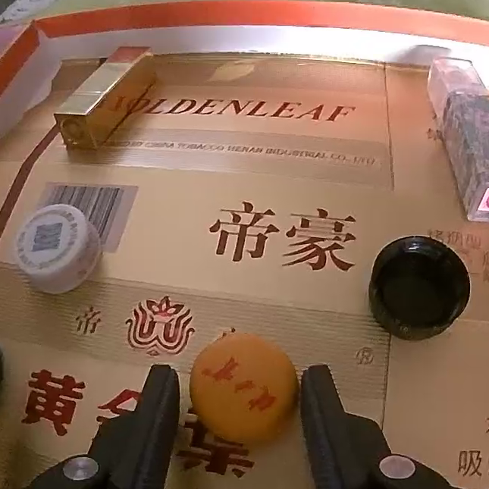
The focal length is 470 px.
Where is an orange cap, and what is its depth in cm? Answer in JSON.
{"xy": [243, 388], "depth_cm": 11.9}
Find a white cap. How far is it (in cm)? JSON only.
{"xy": [55, 243], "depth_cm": 14.7}
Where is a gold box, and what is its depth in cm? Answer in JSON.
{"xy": [102, 106], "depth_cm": 18.2}
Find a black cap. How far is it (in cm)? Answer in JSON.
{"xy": [420, 286], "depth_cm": 13.3}
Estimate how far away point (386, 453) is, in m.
0.084
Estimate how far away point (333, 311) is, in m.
0.140
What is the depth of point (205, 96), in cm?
20.4
